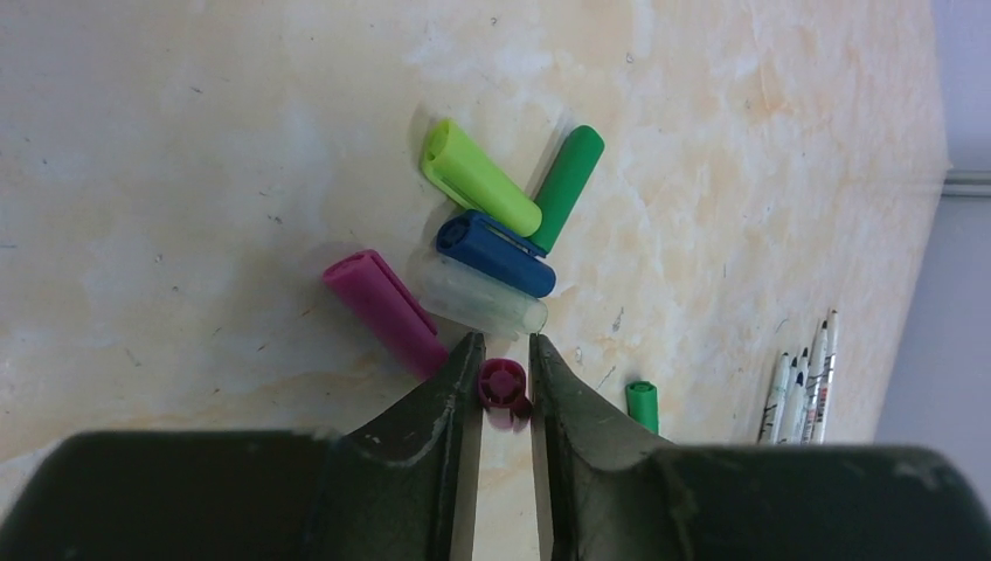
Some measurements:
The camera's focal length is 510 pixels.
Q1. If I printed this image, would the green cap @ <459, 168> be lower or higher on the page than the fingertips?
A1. higher

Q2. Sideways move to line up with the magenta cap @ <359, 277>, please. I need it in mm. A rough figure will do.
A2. 33 mm to the left

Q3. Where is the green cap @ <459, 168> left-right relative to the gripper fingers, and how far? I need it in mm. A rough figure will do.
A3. 11 mm to the left

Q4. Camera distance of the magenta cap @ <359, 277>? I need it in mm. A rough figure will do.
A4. 116 mm

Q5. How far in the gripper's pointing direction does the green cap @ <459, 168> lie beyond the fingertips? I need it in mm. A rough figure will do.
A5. 22 mm

